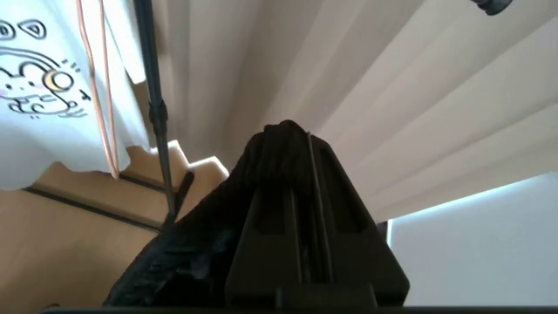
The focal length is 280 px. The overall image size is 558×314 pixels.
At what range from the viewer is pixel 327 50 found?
0.60 m

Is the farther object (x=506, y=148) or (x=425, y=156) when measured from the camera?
(x=425, y=156)

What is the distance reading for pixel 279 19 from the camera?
22.54 inches

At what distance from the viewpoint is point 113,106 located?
2.375 feet

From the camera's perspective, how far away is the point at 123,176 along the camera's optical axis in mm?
1209

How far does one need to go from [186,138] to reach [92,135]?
1.195 feet

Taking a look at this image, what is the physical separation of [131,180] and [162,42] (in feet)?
2.46

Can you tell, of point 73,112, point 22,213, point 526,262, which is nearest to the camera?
point 73,112

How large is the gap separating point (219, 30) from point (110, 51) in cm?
22.9

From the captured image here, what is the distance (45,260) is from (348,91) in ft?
3.91

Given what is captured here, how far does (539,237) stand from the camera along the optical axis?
0.76 metres

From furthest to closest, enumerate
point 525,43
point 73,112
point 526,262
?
point 526,262
point 73,112
point 525,43

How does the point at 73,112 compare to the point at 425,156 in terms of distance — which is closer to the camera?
the point at 73,112

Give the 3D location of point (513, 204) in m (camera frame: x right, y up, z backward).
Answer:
(0.712, -0.145, -0.846)

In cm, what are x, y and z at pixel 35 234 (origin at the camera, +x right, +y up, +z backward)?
(-89.9, -28.8, -103.8)

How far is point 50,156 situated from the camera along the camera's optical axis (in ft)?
2.58

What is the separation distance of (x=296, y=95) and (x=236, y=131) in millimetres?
325

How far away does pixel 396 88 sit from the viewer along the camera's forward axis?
2.105ft

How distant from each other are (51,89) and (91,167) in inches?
14.26

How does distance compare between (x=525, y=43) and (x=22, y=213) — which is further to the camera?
(x=22, y=213)

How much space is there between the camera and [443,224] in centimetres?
109.9

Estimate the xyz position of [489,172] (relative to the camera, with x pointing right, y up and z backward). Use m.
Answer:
(0.629, -0.047, -0.835)

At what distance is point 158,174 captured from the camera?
1270 mm
